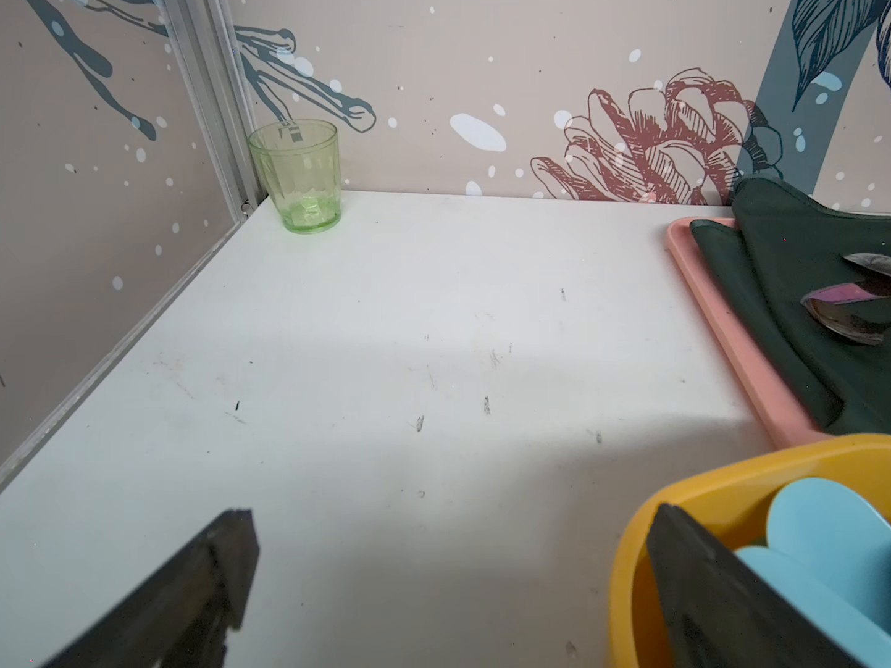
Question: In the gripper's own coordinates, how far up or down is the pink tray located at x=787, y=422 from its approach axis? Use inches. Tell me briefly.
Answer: Shift 3.0 inches down.

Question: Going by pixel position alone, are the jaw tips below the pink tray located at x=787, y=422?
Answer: Yes.

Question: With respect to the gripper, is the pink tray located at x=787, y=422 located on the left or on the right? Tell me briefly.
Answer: Right, that's it.

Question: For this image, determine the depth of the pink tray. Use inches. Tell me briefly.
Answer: Depth: 8.9 inches.

